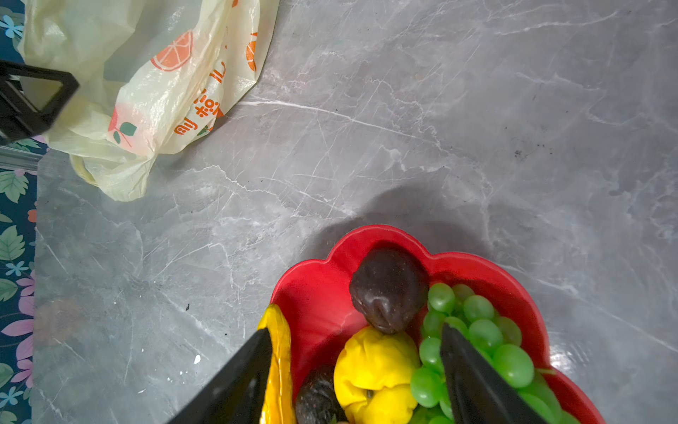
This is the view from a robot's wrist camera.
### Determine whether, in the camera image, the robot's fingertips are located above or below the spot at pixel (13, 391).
above

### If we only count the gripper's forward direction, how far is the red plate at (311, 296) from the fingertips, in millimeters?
108 mm

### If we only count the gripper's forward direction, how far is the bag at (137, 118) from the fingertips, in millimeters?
211 mm

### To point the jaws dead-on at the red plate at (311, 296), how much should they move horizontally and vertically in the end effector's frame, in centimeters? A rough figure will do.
left by 4 cm, down by 9 cm

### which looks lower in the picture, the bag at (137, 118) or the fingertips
the fingertips

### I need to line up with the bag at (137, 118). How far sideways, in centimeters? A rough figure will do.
left by 24 cm

